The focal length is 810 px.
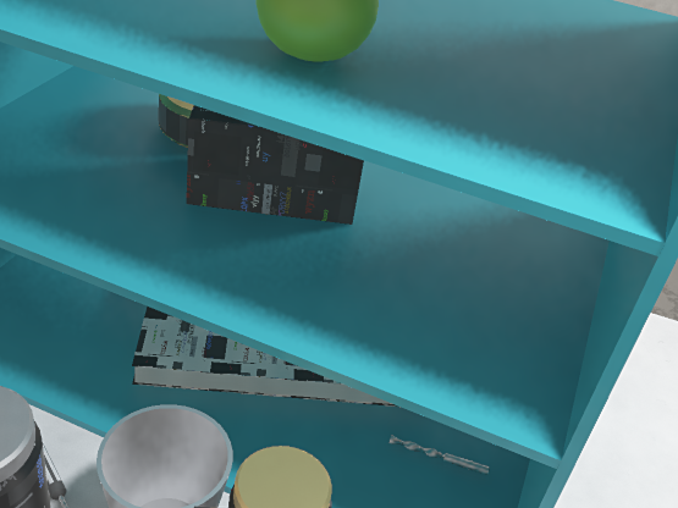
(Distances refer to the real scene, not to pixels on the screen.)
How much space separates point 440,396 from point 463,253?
0.475 ft

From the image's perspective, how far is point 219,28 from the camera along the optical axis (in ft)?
1.564

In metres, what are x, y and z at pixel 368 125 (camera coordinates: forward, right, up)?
(0.409, 0.015, 0.065)

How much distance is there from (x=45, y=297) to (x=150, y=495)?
231mm

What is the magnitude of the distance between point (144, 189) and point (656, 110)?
0.354m

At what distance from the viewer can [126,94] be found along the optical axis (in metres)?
0.710

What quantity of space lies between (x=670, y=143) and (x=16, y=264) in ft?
1.865

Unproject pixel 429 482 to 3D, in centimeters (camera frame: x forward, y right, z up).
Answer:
(61.8, 6.8, -17.2)

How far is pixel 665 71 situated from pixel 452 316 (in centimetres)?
20.6

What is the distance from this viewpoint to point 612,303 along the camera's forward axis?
0.472m

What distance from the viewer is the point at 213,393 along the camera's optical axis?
65.7cm

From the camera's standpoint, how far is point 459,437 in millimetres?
657

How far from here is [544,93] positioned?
46.6 centimetres

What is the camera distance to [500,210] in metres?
0.645

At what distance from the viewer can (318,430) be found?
642 mm

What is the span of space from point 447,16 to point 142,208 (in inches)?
9.90

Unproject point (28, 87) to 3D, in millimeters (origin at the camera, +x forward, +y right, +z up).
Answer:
(689, -265, 142)

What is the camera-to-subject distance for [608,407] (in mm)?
717
